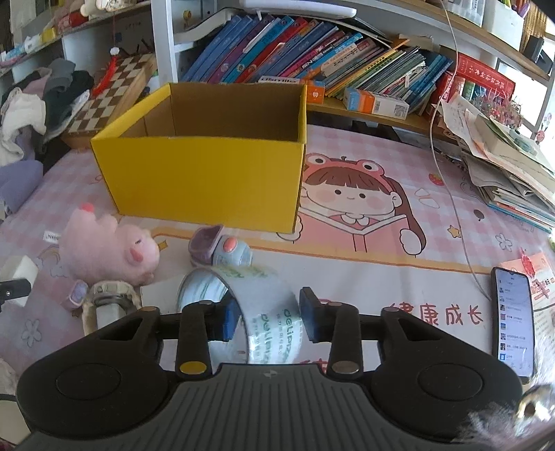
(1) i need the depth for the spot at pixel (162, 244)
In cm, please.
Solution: 28.1
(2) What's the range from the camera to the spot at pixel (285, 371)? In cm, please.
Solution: 5.2
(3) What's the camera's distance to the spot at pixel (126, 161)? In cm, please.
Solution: 24.2
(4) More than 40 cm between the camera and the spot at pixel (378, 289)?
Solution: no
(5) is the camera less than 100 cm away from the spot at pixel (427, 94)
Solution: yes
